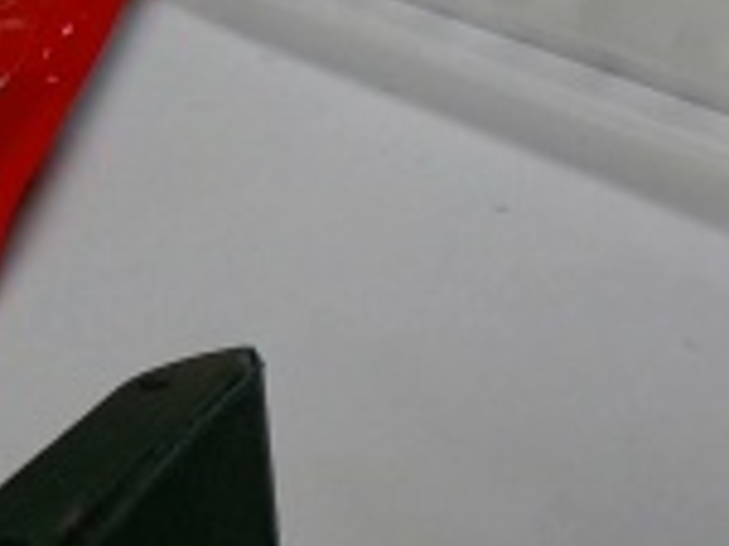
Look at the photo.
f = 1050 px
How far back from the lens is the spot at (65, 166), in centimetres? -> Approximately 26.4 cm.
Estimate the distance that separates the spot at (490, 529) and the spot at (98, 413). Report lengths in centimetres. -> Approximately 9.4 cm.
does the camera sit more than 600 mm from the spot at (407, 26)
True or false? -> False.
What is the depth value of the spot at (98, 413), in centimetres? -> Approximately 9.1 cm.
